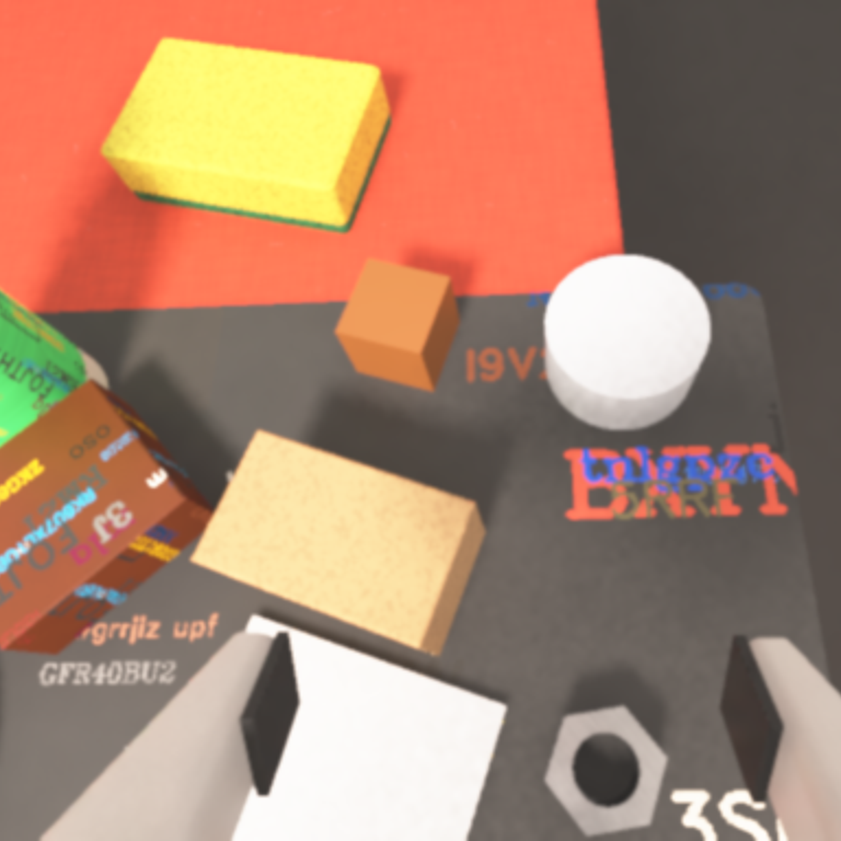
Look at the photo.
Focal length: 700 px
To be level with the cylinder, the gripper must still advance 0.147 metres.
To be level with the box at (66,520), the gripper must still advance 0.107 metres.
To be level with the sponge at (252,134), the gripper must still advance 0.226 metres.
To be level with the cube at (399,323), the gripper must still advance 0.153 metres.
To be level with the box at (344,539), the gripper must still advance 0.087 metres.
